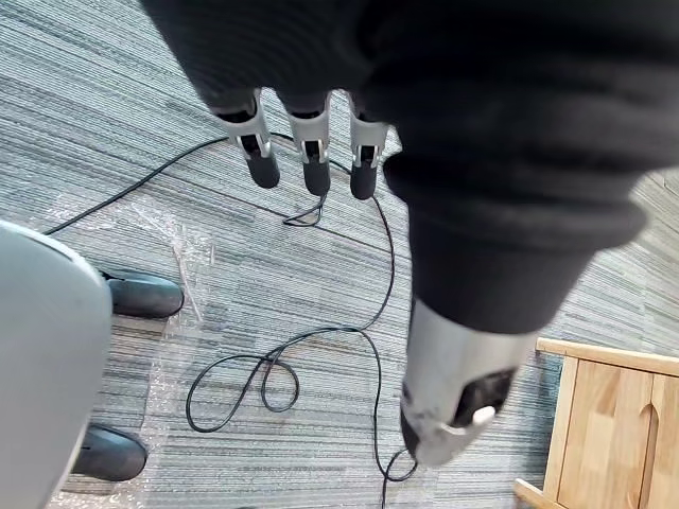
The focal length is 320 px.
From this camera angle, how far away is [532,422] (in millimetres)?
839

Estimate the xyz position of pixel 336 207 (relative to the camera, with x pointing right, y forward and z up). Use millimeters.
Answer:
(-22, 652, 119)

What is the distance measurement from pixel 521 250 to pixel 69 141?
630mm

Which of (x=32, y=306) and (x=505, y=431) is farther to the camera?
(x=505, y=431)

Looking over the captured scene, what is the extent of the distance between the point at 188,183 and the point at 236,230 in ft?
0.35

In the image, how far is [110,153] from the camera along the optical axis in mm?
487

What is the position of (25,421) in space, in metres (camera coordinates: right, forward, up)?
(-0.172, 0.169, -0.084)

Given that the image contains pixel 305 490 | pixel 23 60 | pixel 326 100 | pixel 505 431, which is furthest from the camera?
pixel 505 431

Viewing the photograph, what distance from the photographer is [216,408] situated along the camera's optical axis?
1.770 feet

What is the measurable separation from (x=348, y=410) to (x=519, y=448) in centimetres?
50.3

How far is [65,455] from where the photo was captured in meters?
0.18

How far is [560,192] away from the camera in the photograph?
40 mm

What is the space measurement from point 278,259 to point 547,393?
2.668ft

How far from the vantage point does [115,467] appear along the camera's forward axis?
459 millimetres

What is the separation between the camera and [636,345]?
1085 mm

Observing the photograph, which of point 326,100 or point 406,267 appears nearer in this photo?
point 326,100

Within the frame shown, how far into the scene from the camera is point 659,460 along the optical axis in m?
0.60

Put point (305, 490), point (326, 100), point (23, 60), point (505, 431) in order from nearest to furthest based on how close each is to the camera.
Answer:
point (326, 100) < point (23, 60) < point (305, 490) < point (505, 431)

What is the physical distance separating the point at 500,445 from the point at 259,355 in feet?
2.13

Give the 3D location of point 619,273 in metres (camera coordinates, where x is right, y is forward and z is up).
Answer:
(0.903, 1.058, -0.025)

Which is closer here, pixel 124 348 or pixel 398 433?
pixel 124 348

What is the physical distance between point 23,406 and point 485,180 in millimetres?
245

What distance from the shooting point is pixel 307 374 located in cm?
60.9
